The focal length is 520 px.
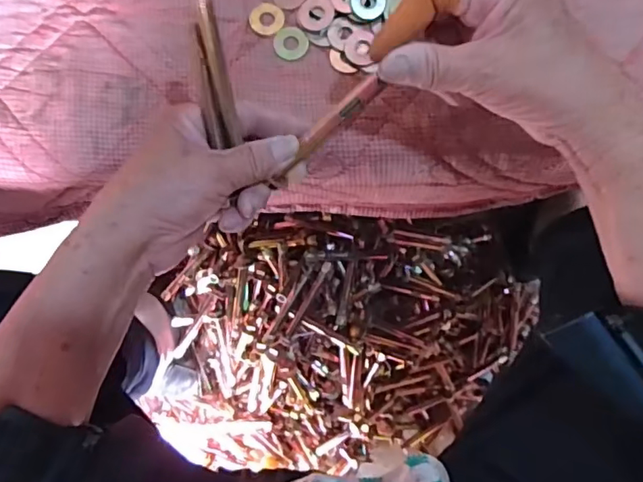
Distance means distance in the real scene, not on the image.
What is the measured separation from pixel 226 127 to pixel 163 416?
58.0 centimetres

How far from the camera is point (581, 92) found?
0.859 ft

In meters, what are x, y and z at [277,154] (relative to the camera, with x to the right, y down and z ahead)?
(-0.026, -0.050, 0.298)

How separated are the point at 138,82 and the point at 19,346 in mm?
191

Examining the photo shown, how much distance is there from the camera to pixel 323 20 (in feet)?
1.15

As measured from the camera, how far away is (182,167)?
0.888 ft

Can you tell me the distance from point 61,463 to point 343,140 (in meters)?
0.25

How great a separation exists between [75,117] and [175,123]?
10.5 cm

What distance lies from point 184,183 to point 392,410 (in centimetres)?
52.6

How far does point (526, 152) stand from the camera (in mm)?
356

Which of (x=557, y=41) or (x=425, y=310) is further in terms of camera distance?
(x=425, y=310)

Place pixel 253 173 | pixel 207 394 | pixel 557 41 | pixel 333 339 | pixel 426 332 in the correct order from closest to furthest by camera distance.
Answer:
pixel 557 41 < pixel 253 173 < pixel 333 339 < pixel 426 332 < pixel 207 394

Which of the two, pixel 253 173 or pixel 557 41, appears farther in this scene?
pixel 253 173

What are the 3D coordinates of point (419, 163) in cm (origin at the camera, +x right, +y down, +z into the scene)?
(6.6, -5.3, 35.7)

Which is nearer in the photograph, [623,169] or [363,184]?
[623,169]

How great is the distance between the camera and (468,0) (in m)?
0.26

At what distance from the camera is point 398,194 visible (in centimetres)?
40.1

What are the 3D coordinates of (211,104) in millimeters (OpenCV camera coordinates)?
(-63, -77, 285)

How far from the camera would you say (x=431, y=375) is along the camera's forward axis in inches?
28.04

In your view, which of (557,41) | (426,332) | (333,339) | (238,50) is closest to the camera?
(557,41)

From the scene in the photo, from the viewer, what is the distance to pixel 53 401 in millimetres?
261

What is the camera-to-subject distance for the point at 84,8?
1.156ft

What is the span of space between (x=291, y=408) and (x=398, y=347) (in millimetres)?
179
